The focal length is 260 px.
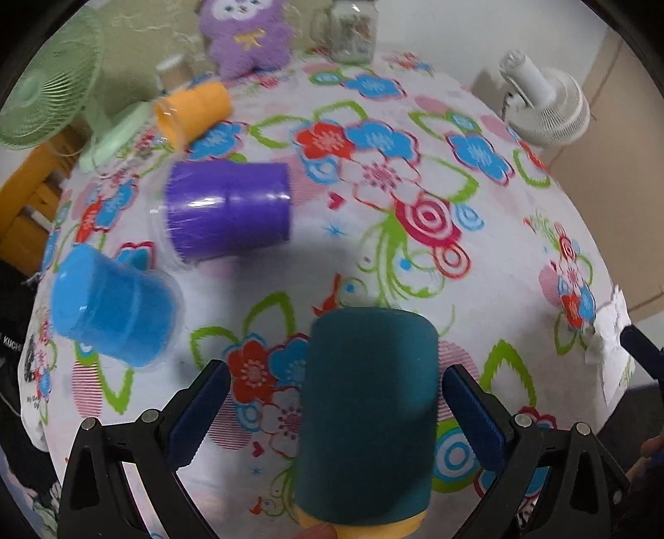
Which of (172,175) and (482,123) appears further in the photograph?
(482,123)

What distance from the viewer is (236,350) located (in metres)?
0.15

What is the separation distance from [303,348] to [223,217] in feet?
0.29

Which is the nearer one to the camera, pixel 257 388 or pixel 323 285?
pixel 257 388

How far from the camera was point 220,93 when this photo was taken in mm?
196

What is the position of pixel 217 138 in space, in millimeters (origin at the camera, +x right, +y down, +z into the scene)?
(-129, -166, 224)

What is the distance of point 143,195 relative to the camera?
200mm

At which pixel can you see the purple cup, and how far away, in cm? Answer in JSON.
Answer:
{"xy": [228, 207], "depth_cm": 12.5}

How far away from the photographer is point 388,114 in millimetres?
234

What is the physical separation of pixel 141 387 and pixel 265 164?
0.590 feet

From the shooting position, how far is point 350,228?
0.18 meters

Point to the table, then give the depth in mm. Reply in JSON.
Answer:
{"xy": [498, 249], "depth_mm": 175}

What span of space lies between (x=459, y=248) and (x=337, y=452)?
16.1 cm

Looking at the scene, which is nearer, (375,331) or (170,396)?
(375,331)

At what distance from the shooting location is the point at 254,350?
0.15 metres

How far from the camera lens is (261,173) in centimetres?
13.1

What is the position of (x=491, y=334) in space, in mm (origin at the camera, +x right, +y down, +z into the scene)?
(110, 32, 153)

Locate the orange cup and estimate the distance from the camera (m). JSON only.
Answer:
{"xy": [191, 112], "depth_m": 0.180}

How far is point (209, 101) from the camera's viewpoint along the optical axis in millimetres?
190

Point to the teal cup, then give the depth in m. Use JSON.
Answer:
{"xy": [369, 415], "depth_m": 0.087}

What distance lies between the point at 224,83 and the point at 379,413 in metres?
0.47

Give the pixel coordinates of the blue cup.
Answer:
(112, 307)
